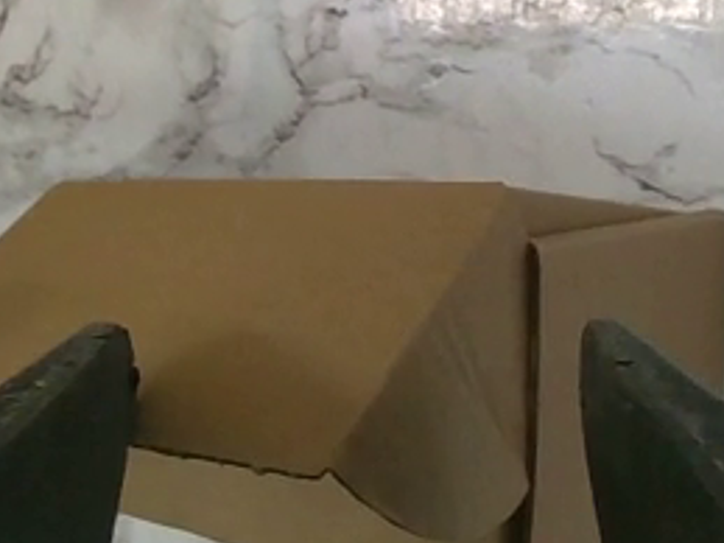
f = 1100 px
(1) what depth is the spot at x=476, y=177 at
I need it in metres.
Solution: 0.286
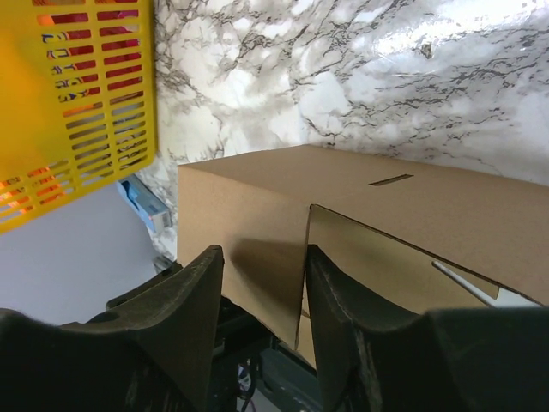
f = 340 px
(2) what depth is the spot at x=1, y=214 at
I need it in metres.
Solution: 0.363
